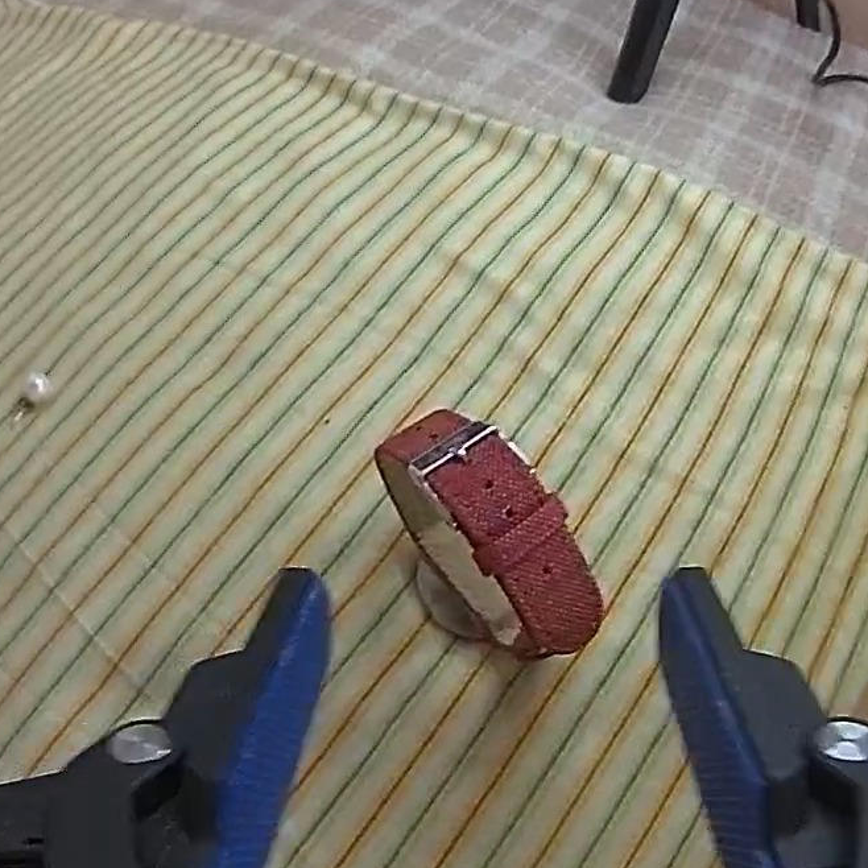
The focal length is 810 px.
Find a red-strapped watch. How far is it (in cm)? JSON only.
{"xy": [478, 509], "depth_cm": 15.5}
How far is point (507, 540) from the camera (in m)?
0.152
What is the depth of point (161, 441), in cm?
21.5
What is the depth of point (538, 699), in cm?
18.4
